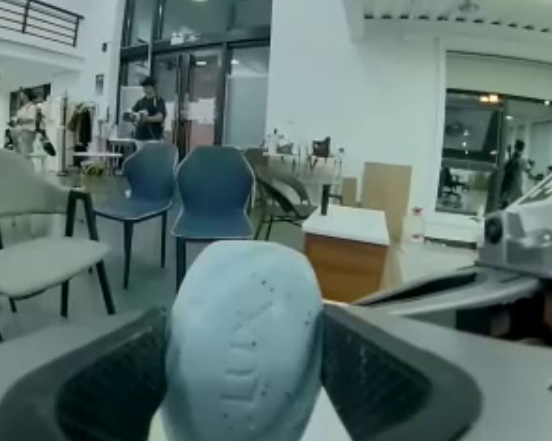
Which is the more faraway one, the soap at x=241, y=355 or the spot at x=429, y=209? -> Looks like the spot at x=429, y=209.
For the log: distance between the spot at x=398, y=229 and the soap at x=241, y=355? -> The distance is about 3.78 m.
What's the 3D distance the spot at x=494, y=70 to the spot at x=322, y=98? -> Best guess: 2.45 m.
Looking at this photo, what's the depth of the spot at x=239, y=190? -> The camera is 1.59 m from the spot at x=239, y=190.
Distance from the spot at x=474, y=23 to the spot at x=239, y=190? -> Approximately 3.74 m.
